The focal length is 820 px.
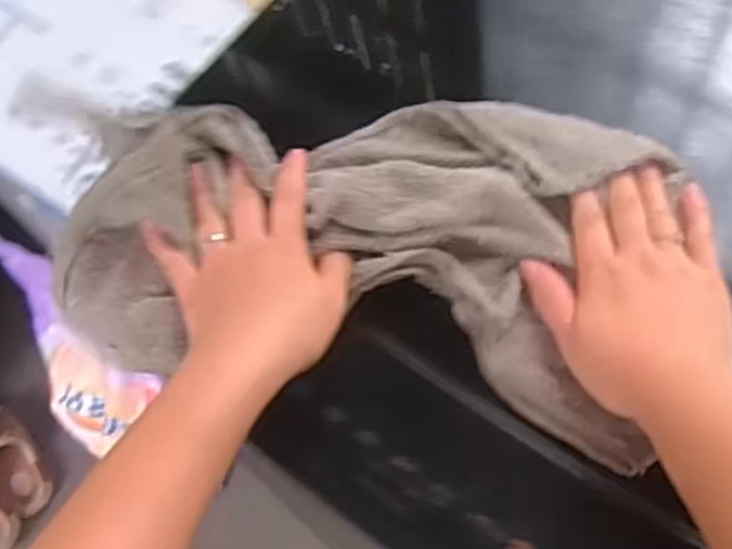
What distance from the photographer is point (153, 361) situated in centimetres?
48.2

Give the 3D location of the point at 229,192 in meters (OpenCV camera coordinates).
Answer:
(-0.084, -0.050, 0.508)

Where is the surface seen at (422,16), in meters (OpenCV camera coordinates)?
(0.121, -0.552, 1.754)

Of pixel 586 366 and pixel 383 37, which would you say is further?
pixel 383 37

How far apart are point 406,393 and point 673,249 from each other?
0.560 ft

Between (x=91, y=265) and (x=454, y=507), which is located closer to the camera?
(x=454, y=507)

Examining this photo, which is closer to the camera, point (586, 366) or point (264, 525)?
point (586, 366)

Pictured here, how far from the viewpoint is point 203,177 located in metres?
0.52

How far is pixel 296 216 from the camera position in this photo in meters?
0.49

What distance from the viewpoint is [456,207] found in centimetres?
47.4

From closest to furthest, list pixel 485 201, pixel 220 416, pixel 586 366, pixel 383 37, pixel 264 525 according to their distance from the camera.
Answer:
1. pixel 220 416
2. pixel 586 366
3. pixel 485 201
4. pixel 264 525
5. pixel 383 37

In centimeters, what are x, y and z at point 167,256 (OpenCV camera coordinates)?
(-12.0, -1.1, 50.0)

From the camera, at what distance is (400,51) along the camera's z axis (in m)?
1.87

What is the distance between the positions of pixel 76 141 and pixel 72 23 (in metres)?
0.11

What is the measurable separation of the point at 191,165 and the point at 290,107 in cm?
169.7

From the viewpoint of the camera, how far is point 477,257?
0.49 metres

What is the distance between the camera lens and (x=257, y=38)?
6.844 feet

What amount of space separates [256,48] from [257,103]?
139 millimetres

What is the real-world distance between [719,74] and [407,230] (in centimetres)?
89.2

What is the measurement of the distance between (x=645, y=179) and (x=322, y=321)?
21.0 centimetres

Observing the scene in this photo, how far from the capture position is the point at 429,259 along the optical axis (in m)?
0.47

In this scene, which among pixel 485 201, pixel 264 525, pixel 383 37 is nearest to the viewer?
pixel 485 201

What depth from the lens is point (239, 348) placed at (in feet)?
1.36
